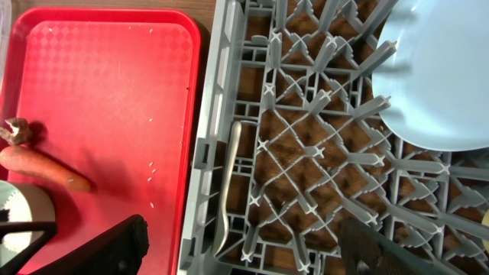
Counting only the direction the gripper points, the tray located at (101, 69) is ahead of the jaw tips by 29.7 centimeters.
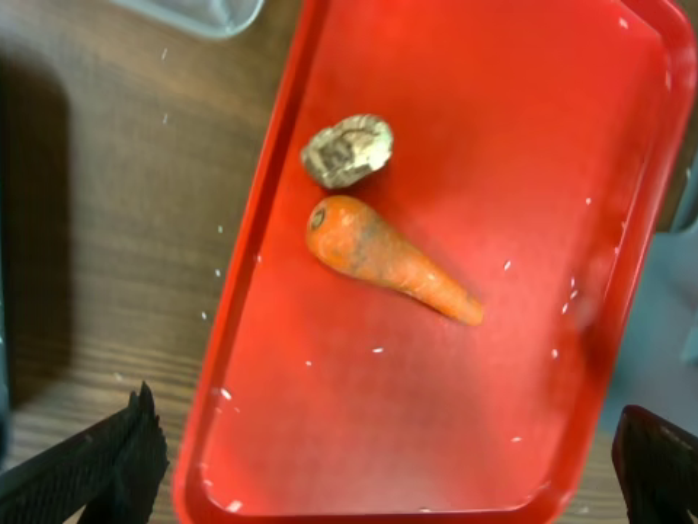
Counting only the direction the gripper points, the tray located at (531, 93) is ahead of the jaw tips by 25.5 centimeters.
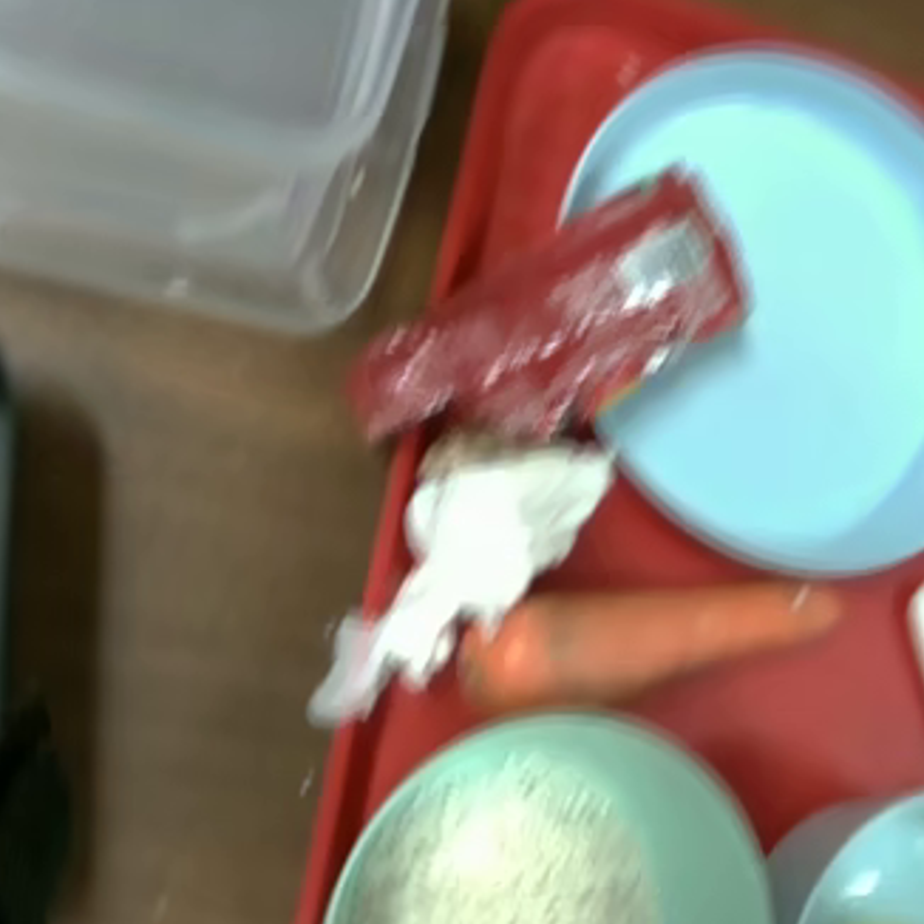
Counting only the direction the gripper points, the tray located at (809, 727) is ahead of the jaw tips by 16.6 centimeters.
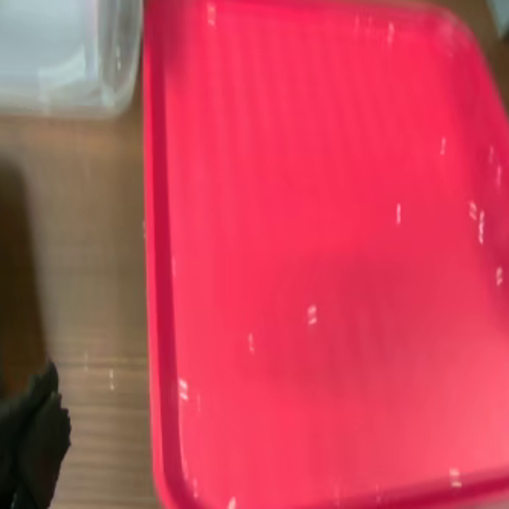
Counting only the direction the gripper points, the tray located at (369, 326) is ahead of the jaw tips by 19.0 centimeters.
